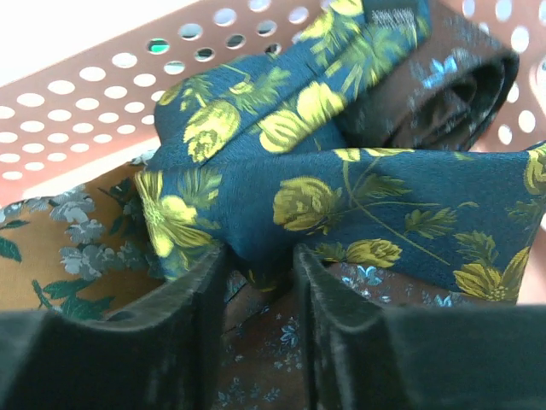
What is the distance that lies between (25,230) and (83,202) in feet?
0.081

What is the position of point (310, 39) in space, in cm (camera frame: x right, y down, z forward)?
(1.3, -6.4, 12.6)

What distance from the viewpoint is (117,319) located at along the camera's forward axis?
6.9cm

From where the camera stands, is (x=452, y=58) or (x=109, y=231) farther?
(x=109, y=231)

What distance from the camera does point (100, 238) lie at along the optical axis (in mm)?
143

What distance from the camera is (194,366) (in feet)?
0.279

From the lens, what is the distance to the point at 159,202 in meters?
0.123

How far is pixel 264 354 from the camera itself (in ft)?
0.505

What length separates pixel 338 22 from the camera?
12.6cm

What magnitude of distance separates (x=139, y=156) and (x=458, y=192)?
15.8cm

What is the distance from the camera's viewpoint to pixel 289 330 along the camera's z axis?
15.5 centimetres

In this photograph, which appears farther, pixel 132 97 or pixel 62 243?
pixel 132 97

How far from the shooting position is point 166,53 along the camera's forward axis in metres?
0.138

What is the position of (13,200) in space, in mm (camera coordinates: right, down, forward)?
(-161, -4, 203)

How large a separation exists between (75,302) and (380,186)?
124 mm

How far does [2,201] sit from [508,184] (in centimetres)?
25.6
